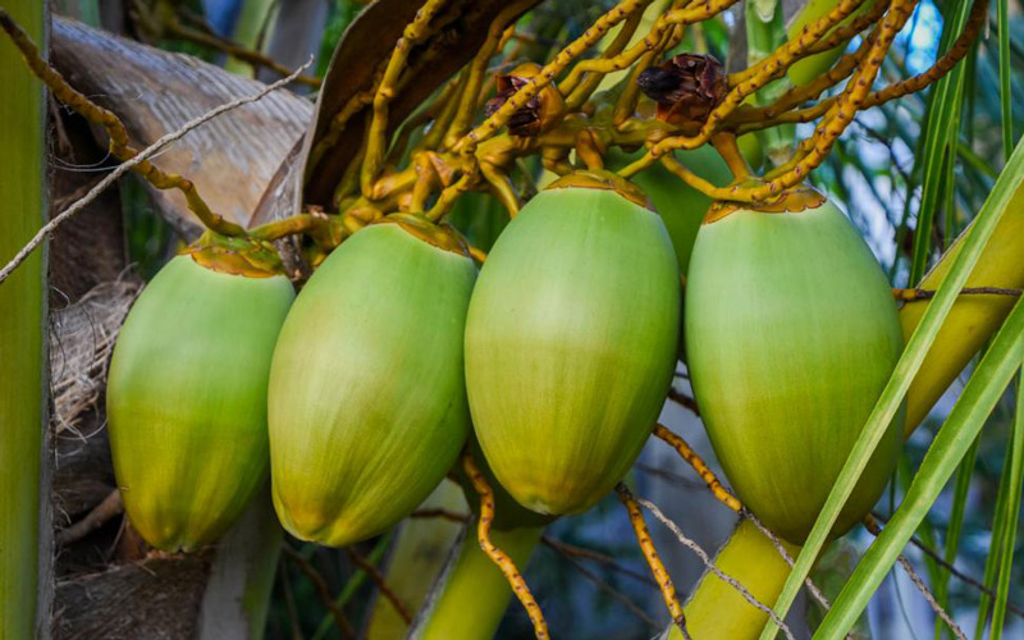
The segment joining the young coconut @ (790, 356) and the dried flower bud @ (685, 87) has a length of 23.9 cm.
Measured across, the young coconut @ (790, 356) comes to 13.7 cm.
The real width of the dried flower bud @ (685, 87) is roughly 5.0 cm.
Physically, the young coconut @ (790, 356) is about 21.9 cm in length.
